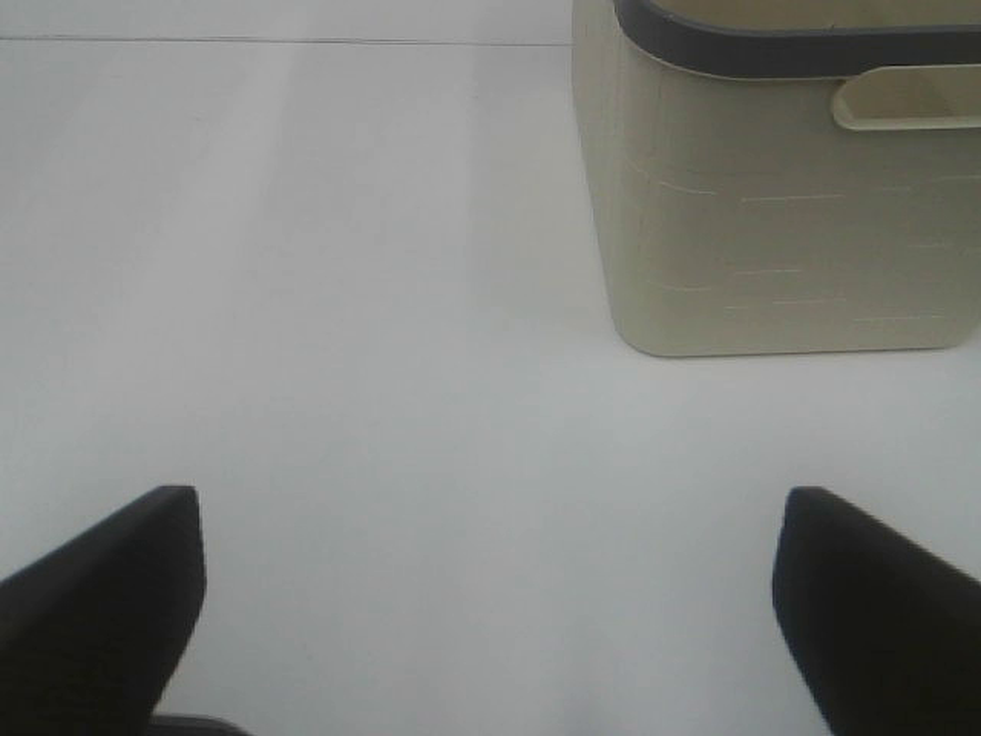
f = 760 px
- Determine the axial distance between the fingertips and the beige basket @ (782,200). Report lengths in inches. A rough figure will do. Answer in JSON.
- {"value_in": 10}
- Looking at the image, is the beige basket @ (782,200) situated on the gripper's left or right? Answer in JSON.
- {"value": "right"}
